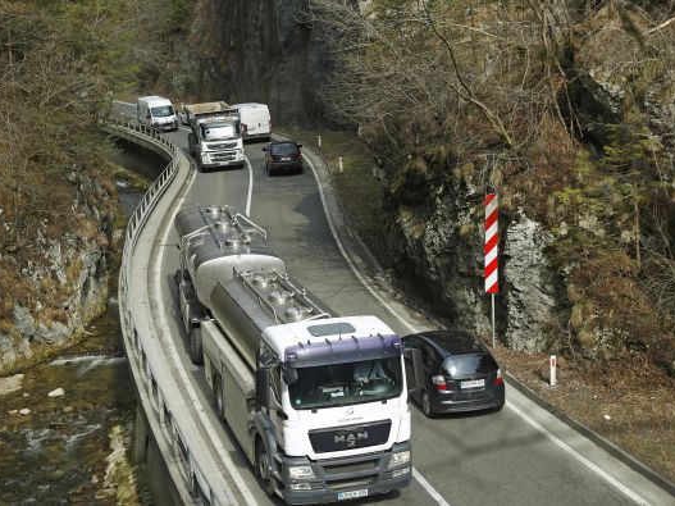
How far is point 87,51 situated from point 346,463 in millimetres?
32089

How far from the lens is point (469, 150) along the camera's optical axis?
22.6 m

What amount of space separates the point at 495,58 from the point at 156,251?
14039mm

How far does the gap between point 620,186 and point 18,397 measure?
1803 centimetres

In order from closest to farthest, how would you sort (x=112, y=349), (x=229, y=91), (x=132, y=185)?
(x=112, y=349) < (x=132, y=185) < (x=229, y=91)

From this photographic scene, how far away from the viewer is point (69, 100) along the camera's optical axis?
34.8 meters

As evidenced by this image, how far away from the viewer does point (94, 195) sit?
38.0 m

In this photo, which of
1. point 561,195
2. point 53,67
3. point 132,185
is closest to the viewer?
point 561,195

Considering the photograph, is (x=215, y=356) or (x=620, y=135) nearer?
(x=215, y=356)

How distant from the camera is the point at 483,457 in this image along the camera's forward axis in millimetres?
15237

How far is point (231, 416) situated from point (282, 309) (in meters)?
2.27

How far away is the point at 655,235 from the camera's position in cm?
1907

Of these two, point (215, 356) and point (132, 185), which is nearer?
point (215, 356)

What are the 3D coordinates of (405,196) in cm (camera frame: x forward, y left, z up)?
(2593, -210, 174)

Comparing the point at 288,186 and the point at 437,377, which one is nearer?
the point at 437,377

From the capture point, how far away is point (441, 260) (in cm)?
2309

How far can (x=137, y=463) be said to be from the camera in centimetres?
2003

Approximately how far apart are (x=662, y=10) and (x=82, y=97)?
24.9m

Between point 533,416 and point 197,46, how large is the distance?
6779 cm

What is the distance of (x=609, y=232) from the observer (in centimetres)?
1961

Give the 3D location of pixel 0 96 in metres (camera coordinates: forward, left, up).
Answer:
(33.24, 13.46, 6.25)

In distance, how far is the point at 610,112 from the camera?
20.7 meters

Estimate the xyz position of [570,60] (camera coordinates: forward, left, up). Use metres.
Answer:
(22.32, -6.18, 5.09)
